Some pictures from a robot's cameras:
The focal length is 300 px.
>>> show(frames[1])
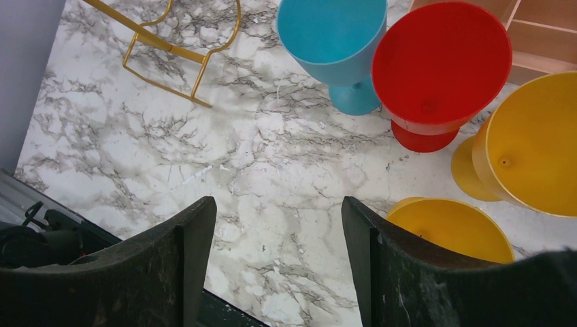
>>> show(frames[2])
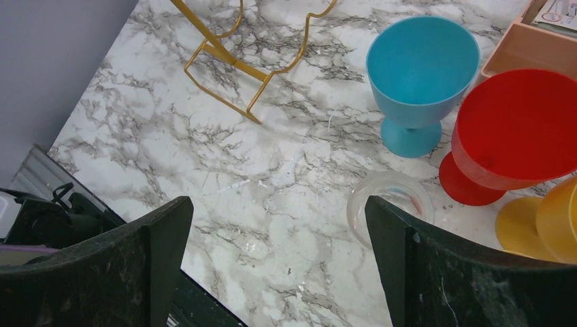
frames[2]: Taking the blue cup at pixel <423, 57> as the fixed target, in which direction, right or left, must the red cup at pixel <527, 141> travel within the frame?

left

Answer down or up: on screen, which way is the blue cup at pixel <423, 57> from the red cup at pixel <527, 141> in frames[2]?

up

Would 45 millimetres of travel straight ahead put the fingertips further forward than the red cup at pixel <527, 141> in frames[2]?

no

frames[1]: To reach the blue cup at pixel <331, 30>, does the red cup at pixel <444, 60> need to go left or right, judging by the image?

left

